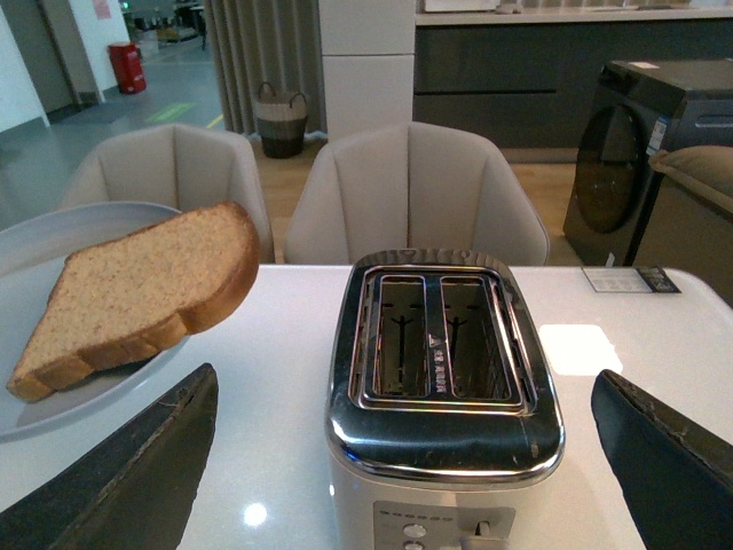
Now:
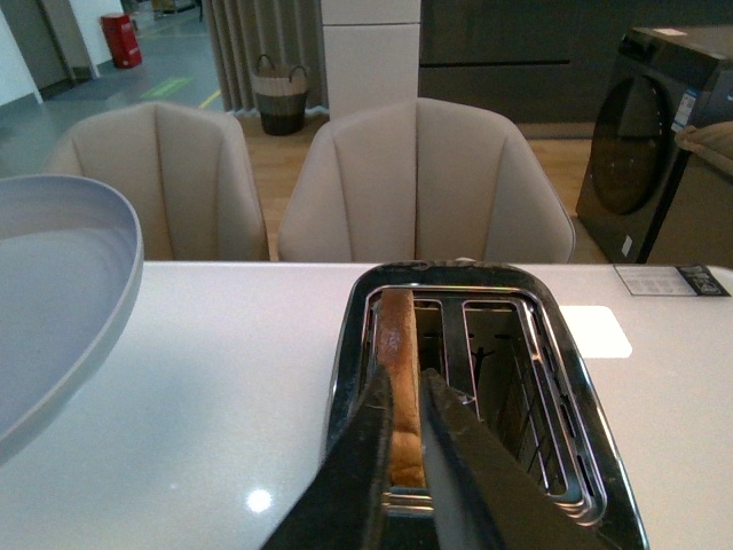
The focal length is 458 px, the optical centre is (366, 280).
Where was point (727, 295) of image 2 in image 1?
[679, 291]
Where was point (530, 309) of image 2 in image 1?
[494, 283]
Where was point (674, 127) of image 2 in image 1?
[648, 151]
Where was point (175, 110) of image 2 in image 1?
[192, 131]
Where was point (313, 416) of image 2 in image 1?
[317, 388]
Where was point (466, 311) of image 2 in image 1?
[443, 284]
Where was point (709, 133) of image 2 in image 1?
[679, 156]
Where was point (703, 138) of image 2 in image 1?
[674, 161]
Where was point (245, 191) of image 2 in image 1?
[254, 203]
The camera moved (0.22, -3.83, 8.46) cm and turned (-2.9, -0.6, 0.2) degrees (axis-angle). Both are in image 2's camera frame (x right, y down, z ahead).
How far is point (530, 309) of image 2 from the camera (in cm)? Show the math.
In image 1: (494, 283)
Lens distortion: small
With the camera's turn undone = (494, 283) rotated by (2.9, 0.6, -0.2) degrees = (499, 259)
Disparity in y = 259 - 309 = -50 px
Pixels from centre = 259 - 280 = -21 px
Depth = (focal length * move down - pixels from centre * move ahead) / disparity = (458 * (-3.83) - (-21) * 8.46) / (-50) = (-1754.14 - (-177.66)) / (-50) = -1576.48 / (-50) = 31.5 cm
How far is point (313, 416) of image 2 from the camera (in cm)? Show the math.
In image 1: (317, 388)
Lens distortion: small
With the camera's turn undone = (317, 388) rotated by (2.9, 0.6, -0.2) degrees = (323, 364)
Disparity in y = 364 - 416 = -52 px
Pixels from centre = 364 - 280 = 84 px
Depth = (focal length * move down - pixels from centre * move ahead) / disparity = (458 * (-3.83) - 84 * 8.46) / (-52) = (-1754.14 - 710.64) / (-52) = -2464.78 / (-52) = 47.4 cm
